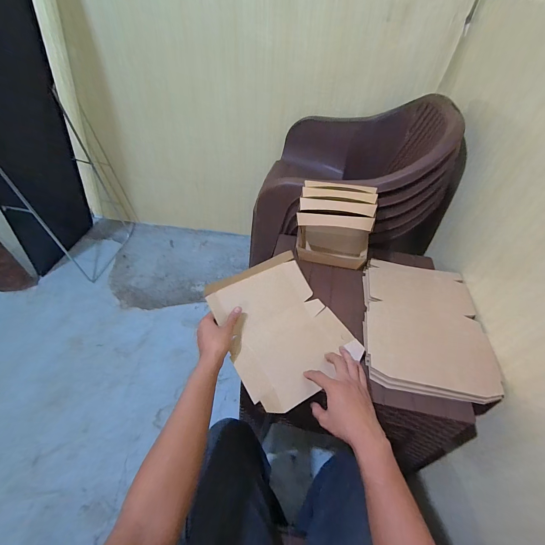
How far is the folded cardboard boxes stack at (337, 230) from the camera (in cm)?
73.2
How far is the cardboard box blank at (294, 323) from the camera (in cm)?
62.5
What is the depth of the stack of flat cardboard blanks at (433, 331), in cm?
64.7
